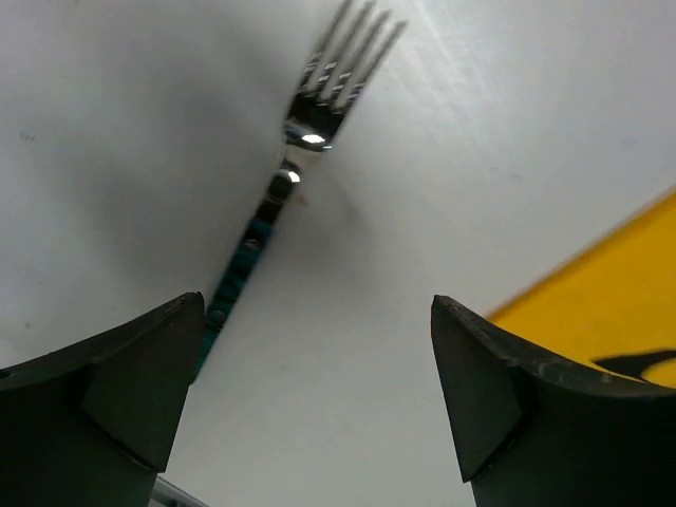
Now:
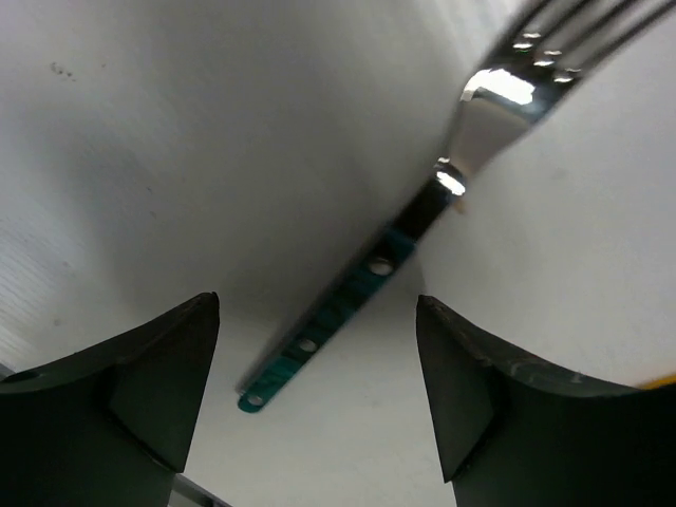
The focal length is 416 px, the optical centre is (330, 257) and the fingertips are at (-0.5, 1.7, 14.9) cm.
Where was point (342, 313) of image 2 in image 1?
[236, 285]
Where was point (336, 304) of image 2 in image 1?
[230, 278]
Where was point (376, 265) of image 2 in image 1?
[250, 244]
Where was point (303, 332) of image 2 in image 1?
[213, 305]
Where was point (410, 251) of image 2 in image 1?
[270, 232]
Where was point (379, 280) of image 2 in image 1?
[254, 255]
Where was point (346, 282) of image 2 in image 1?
[233, 260]
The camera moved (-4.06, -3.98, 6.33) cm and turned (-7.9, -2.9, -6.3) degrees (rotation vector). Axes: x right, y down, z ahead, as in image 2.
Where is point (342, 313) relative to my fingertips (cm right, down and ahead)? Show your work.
Match in image 1: (236, 285)
Lens distortion: small
Without the rotation = (236, 285) rotated by (7.9, 2.9, 6.3) degrees = (258, 218)
Parallax in y = 218 − 313 = -95 px
Pixels from centre = 218 − 257 = -39 px
Depth = (focal length × move down − pixels from centre × move ahead) / parallax = (416 × (-3.98) − (-39) × 6.33) / (-95) = (-1655.68 − (-246.87)) / (-95) = -1408.81 / (-95) = 14.8 cm
Right of the camera = (x − centre x) × depth / focal length = (342 − 330) × 14.8 / 416 = 0.4 cm
Down from the camera = (y − centre y) × depth / focal length = (313 − 257) × 14.8 / 416 = 2.0 cm
From the fingertips = (right, down, depth) − fingertips = (0.4, 2.0, 14.8) − (-0.5, 1.7, 14.9) = (0.9, 0.3, -0.1) cm
Would closing now pinch that exact spot? yes
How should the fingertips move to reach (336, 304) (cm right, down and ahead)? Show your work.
Match in image 1: (230, 278)
Lens distortion: small
Without the rotation = (230, 278) rotated by (7.9, 2.9, 6.3) degrees = (253, 211)
Parallax in y = 211 − 304 = -93 px
Pixels from centre = 211 − 257 = -46 px
Depth = (focal length × move down − pixels from centre × move ahead) / parallax = (416 × (-3.98) − (-46) × 6.33) / (-93) = (-1655.68 − (-291.18)) / (-93) = -1364.5 / (-93) = 14.7 cm
Right of the camera = (x − centre x) × depth / focal length = (336 − 330) × 14.7 / 416 = 0.2 cm
Down from the camera = (y − centre y) × depth / focal length = (304 − 257) × 14.7 / 416 = 1.7 cm
From the fingertips = (right, down, depth) − fingertips = (0.2, 1.7, 14.7) − (-0.5, 1.7, 14.9) = (0.7, 0.0, -0.2) cm
Would closing now pinch that exact spot? yes
